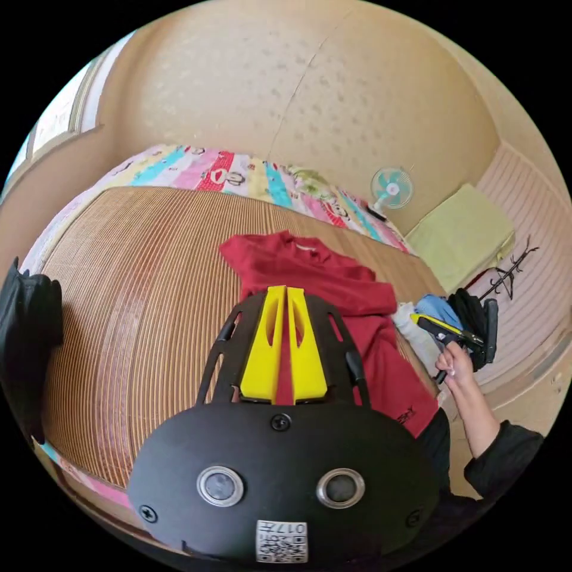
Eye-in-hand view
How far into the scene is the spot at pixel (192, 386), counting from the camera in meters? About 0.215 m
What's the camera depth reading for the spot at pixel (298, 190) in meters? About 0.935 m
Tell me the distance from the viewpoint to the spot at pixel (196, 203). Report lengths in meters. About 0.493 m
